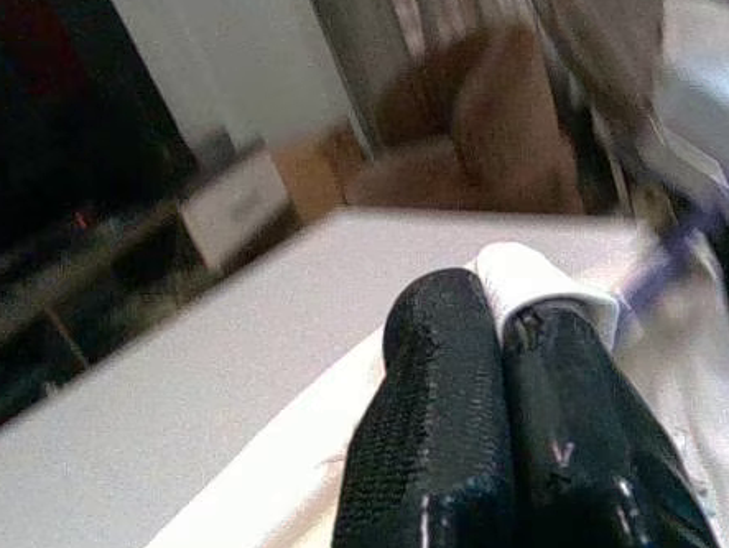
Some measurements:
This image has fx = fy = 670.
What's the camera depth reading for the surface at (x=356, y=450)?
In camera coordinates, the surface at (x=356, y=450) has a depth of 64 mm.
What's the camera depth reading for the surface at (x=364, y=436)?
In camera coordinates, the surface at (x=364, y=436) has a depth of 64 mm.
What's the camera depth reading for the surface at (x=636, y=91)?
In camera coordinates, the surface at (x=636, y=91) has a depth of 844 mm.
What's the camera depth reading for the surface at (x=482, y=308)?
In camera coordinates, the surface at (x=482, y=308) has a depth of 84 mm.
